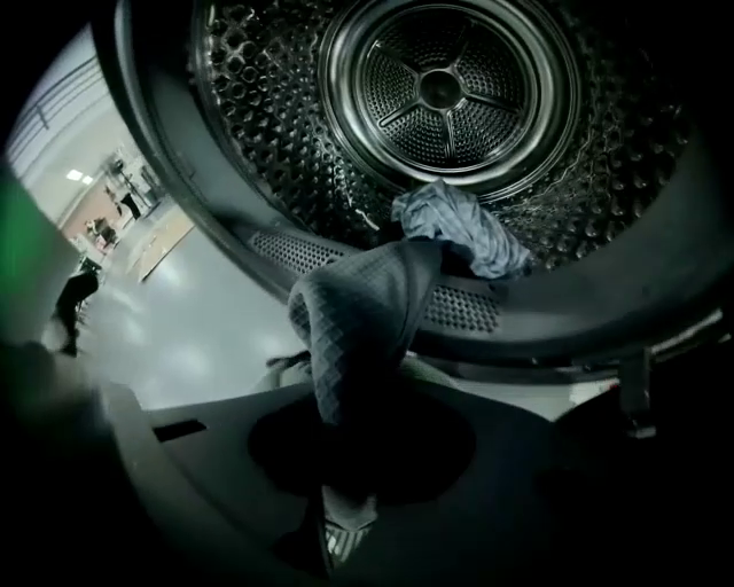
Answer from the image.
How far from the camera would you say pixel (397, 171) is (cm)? ~43.8 cm.
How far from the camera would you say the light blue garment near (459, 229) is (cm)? ~24.6 cm.
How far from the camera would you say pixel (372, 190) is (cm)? ~48.6 cm.
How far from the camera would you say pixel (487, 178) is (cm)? ~33.2 cm.
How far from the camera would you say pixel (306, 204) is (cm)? ~35.4 cm.
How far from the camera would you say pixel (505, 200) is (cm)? ~33.7 cm.
